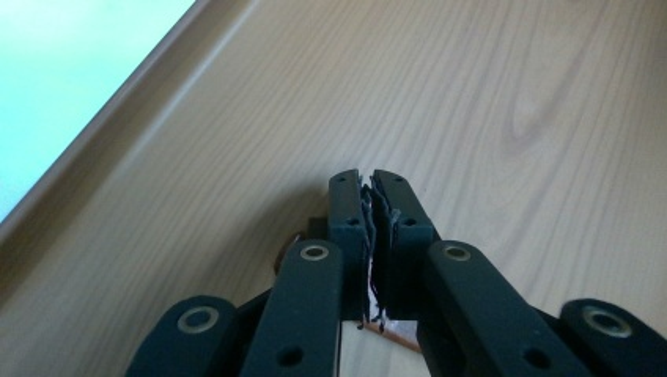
Work out which of the point at (153, 193) and the point at (545, 269) is closer to the camera.
point at (153, 193)
How far back from the lens is the point at (450, 117) (m)? A rough figure will do. Digits only.
0.14
Which is farther out, the point at (345, 214) or the point at (309, 170)?
point at (309, 170)
